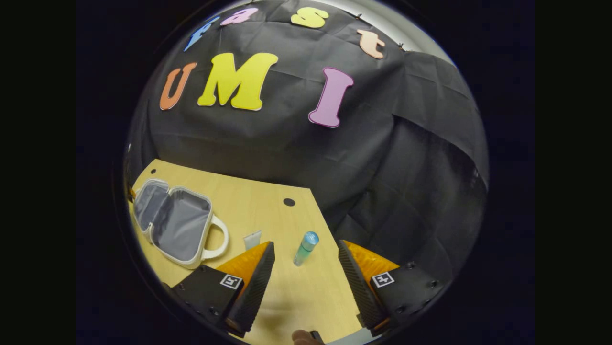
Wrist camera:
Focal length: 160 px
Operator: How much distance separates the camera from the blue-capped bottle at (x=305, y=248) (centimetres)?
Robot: 35.4 centimetres.
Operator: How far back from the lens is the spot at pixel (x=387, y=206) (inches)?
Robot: 33.9 inches.
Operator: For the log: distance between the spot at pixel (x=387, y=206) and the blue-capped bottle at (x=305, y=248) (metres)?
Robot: 0.718 metres.
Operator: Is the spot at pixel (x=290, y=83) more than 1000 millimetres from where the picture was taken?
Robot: No.
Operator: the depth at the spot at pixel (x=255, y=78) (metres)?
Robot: 0.513 metres.
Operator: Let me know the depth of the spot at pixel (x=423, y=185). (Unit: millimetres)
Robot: 675 millimetres.
